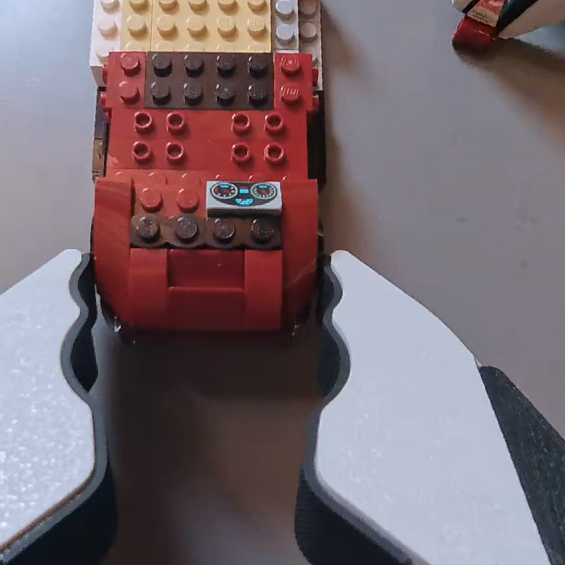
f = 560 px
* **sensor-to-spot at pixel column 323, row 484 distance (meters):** 0.073
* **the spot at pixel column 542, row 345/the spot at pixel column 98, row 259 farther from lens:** spot at pixel column 542, row 345
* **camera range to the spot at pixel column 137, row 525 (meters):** 0.136
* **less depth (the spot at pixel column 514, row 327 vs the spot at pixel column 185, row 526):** spot at pixel column 185, row 526
